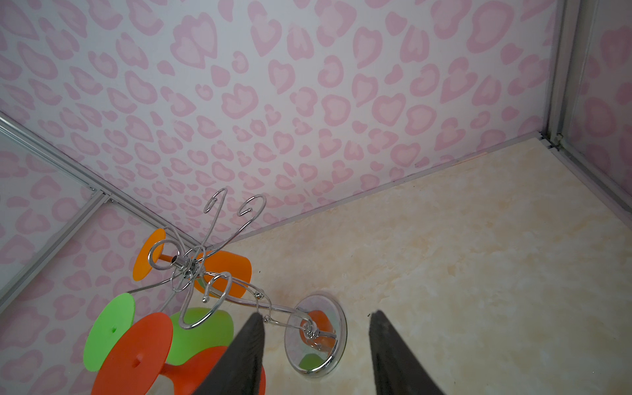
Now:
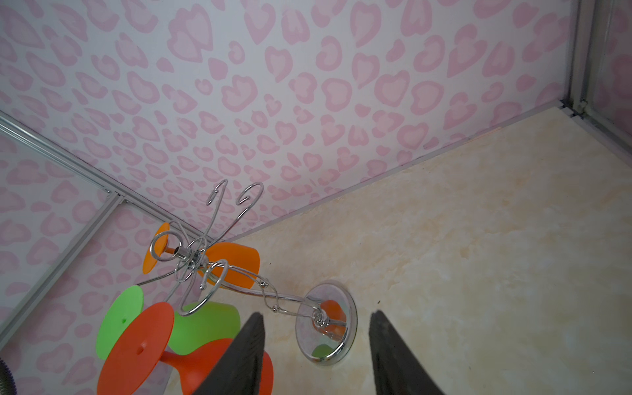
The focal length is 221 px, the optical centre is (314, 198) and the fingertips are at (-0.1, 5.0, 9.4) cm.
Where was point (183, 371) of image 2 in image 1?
[178, 382]
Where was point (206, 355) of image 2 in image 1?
[200, 364]
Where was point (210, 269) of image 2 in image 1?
[212, 281]
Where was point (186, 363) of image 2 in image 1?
[181, 374]
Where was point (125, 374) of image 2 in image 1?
[120, 388]
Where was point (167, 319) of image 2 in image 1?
[166, 331]
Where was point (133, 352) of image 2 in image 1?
[129, 364]
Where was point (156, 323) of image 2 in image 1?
[153, 335]
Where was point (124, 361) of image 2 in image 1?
[119, 374]
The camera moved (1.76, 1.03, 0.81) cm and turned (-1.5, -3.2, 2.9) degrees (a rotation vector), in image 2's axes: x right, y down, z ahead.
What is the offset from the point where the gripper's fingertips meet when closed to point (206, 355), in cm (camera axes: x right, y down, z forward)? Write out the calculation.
Same point in image 1: (200, 364)
Lens distortion: small
With the camera's turn undone = (200, 364) rotated by (1.5, 3.2, -2.9) degrees = (225, 356)
Shift in x = 225 - 206 = 19 px
Pixels from centre = 225 - 314 = -89 px
Depth = (focal length * move right - pixels from centre * move ahead) / shift = (221 * 1.76 - (-89) * 0.81) / 19 = (388.96 - (-72.09)) / 19 = 461.05 / 19 = 24.3 cm
Right of the camera ≈ -11.8 cm
Down from the camera ≈ 16.1 cm
From the fingertips = (right, down, depth) - fingertips = (-11.8, 16.1, 24.3) - (-0.1, 5.0, 9.4) = (-11.7, 11.1, 14.9) cm
Between the fingers? no
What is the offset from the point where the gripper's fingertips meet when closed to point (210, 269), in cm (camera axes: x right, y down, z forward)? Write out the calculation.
Same point in image 1: (212, 281)
Lens distortion: small
With the camera's turn undone = (212, 281) rotated by (1.5, 3.2, -2.9) degrees = (231, 277)
Shift in x = 231 - 210 = 21 px
Pixels from centre = 231 - 314 = -83 px
Depth = (focal length * move right - pixels from centre * move ahead) / shift = (221 * 1.76 - (-83) * 0.81) / 21 = (388.96 - (-67.23)) / 21 = 456.19 / 21 = 21.7 cm
Right of the camera ≈ -10.2 cm
Down from the camera ≈ 6.5 cm
From the fingertips = (right, down, depth) - fingertips = (-10.2, 6.5, 21.7) - (-0.1, 5.0, 9.4) = (-10.1, 1.5, 12.3) cm
Between the fingers? no
